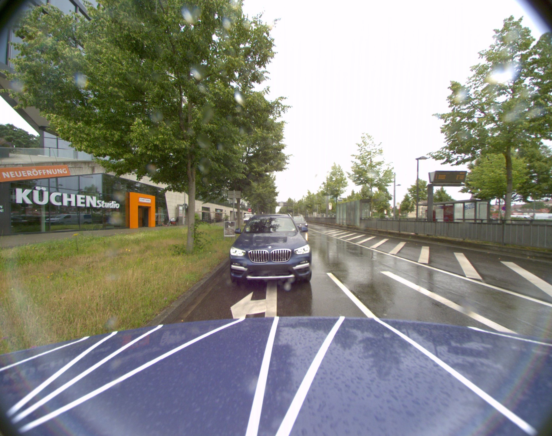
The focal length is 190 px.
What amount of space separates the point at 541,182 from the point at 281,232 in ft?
119

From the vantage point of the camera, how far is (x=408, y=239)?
11.4m

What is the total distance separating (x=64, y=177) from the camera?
14900 mm

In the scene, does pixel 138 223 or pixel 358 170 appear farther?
pixel 138 223

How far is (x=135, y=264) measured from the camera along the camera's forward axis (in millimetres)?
5693

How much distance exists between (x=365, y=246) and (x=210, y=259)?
794 cm

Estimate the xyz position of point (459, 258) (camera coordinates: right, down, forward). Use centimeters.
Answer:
(674, 143, 718)

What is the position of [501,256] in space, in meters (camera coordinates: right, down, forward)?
(7.81, 1.26, 6.75)

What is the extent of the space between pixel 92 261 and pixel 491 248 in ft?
45.3

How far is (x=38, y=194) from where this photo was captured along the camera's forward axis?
13.3m

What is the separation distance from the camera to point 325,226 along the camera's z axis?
93.3 ft

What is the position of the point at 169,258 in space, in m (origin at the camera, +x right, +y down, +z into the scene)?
(-3.65, 1.31, 6.60)

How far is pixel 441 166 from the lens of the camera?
29.7ft

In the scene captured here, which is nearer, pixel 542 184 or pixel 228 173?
pixel 228 173

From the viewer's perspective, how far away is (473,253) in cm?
742

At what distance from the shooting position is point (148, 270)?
197 inches

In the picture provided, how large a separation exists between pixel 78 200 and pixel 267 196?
2414cm

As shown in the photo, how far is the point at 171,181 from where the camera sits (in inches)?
278

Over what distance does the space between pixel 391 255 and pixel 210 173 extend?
27.9ft

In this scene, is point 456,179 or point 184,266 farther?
point 456,179

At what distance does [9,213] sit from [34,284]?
13.9 metres

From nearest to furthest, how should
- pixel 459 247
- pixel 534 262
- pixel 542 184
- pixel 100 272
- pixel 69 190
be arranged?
pixel 100 272
pixel 534 262
pixel 459 247
pixel 69 190
pixel 542 184

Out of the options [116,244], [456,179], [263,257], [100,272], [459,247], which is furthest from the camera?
[456,179]
